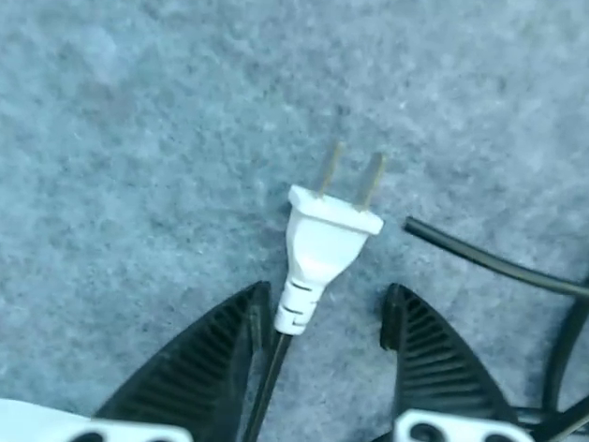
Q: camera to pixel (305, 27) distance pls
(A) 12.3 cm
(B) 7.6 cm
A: A
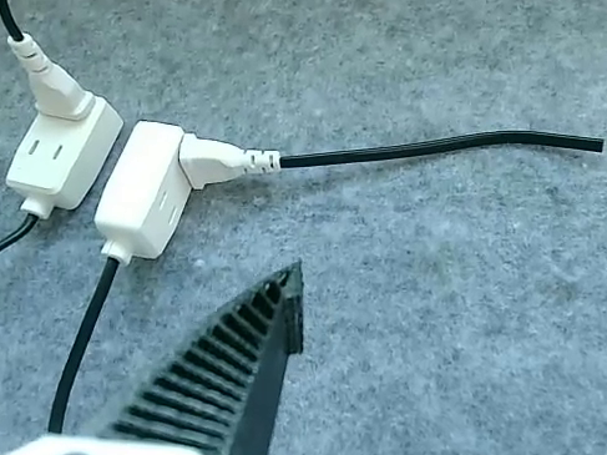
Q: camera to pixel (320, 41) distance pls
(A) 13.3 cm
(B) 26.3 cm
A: B
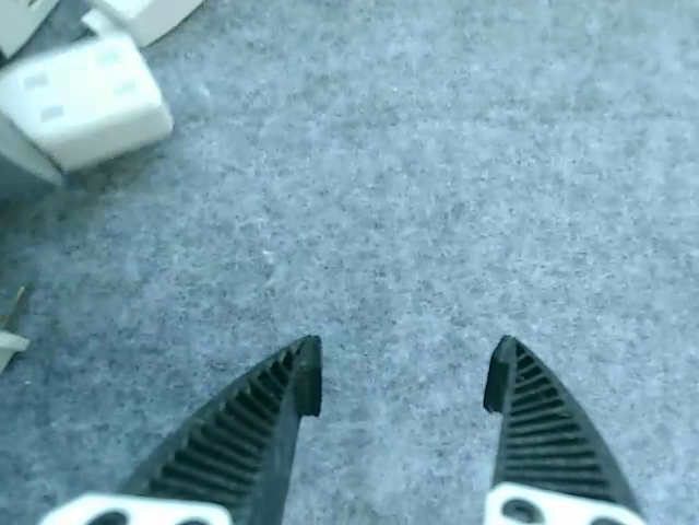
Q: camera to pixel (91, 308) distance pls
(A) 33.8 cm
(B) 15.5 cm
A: B
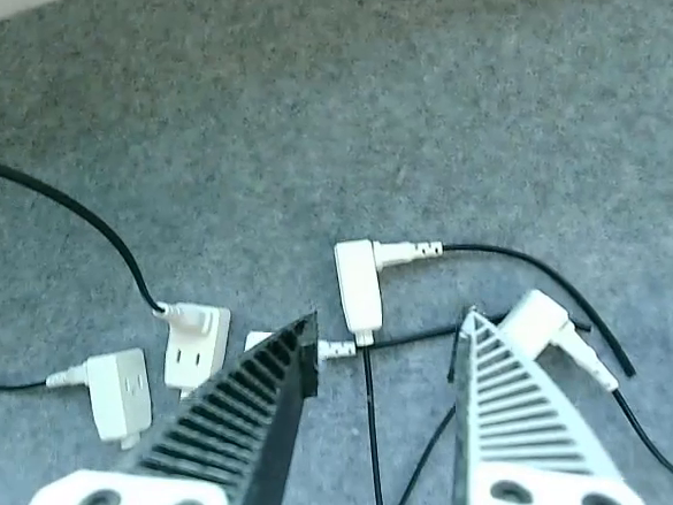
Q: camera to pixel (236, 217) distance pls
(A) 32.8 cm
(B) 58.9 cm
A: A
